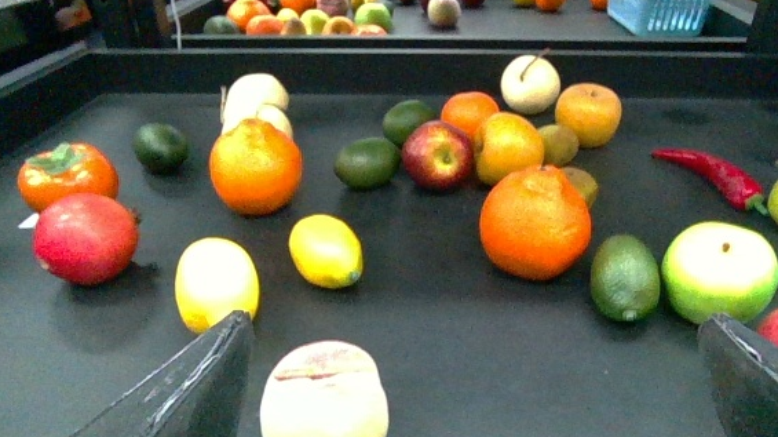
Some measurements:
(1) distance from camera to the large round orange? A rough figure will do. Answer in a sentence.
Solution: That's 0.58 m.
(2) Would you mind estimating how wide the lemon is? A rough figure will do. Tell me briefly.
Solution: Maybe 0.07 m.
(3) which one closer to camera, the red round fruit at (83, 237) or the pale cream rounded fruit at (324, 396)? Tell me briefly.
Solution: Should be the pale cream rounded fruit.
(4) what is distance between the lemon at (327, 248) and the pale yellow oval fruit at (216, 283)
A rough figure will do. Tell me briefly.
Solution: 0.10 m
